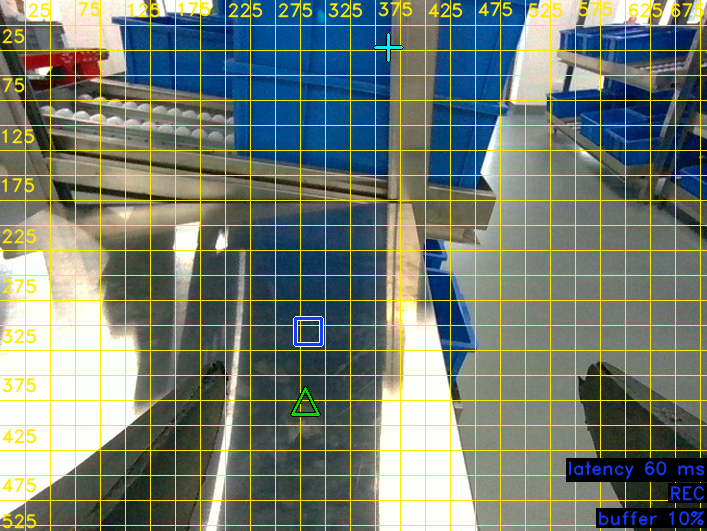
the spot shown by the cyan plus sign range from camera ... 70.4 cm
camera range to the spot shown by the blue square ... 44.9 cm
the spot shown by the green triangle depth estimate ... 36.7 cm
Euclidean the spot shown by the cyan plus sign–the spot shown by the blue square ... 50.2 cm
